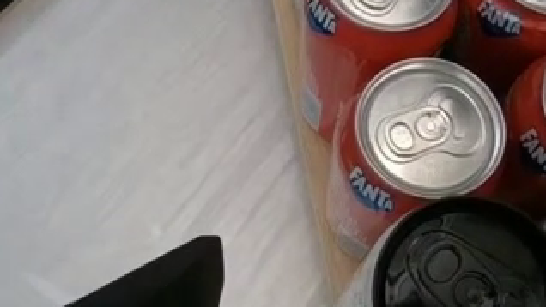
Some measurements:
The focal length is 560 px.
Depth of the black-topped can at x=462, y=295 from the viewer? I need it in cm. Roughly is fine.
14
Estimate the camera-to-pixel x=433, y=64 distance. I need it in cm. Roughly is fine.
20
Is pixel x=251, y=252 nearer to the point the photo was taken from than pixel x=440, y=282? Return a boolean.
False
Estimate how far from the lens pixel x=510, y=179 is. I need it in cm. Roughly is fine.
21
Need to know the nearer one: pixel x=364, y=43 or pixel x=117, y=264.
pixel x=364, y=43
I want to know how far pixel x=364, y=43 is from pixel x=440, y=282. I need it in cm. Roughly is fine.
10
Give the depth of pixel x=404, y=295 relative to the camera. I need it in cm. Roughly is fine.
14
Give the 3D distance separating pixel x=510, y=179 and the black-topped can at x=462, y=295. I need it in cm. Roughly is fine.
9
